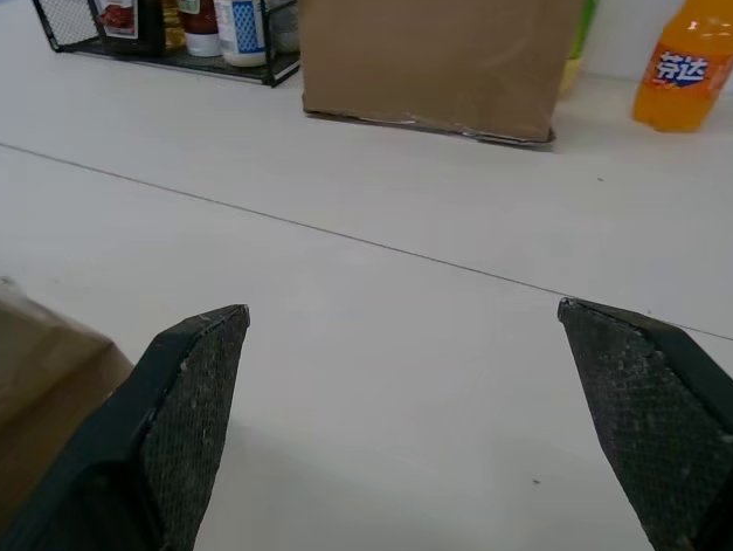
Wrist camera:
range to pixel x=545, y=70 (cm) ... 34.8
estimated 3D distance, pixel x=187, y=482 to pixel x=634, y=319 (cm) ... 7.9
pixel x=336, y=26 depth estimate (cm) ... 36.9
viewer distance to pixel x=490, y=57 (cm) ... 35.4
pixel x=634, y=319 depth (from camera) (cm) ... 8.2
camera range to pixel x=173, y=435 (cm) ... 6.4
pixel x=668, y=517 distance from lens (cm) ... 6.7
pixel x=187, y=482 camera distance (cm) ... 6.8
